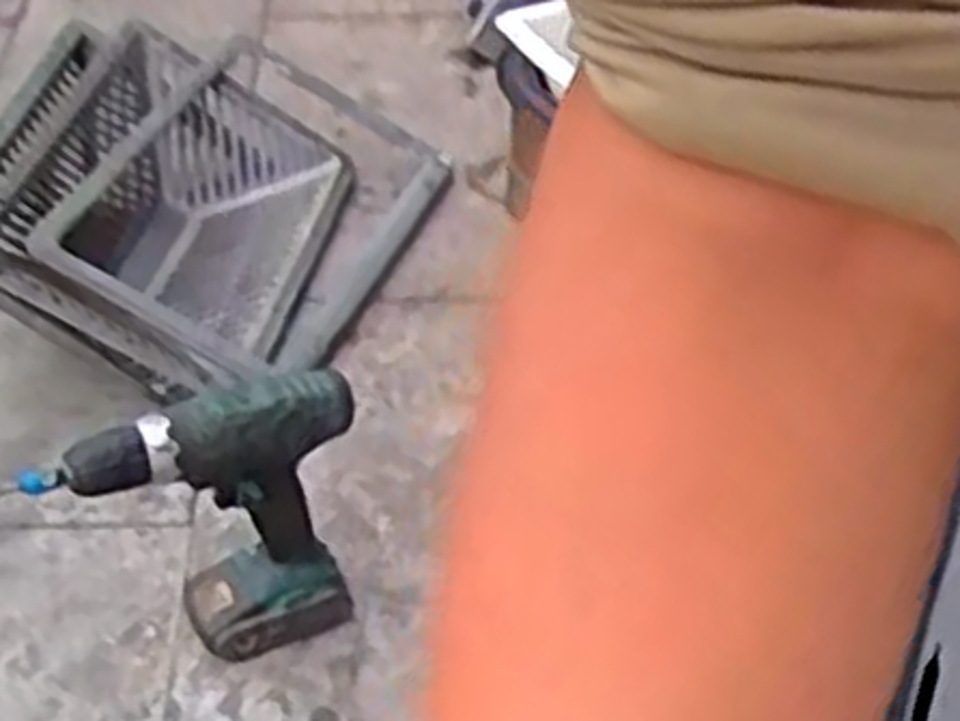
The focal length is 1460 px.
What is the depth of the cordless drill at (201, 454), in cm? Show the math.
Edges: (17, 479), (351, 614)
Physical size ≈ 25.2 cm
Size in the image = √((351 − 17)² + (614 − 479)²) = 360 px
Depth = focal length × physical size / size in the image = 1460 × 25.2 / 360 = 102.2 cm
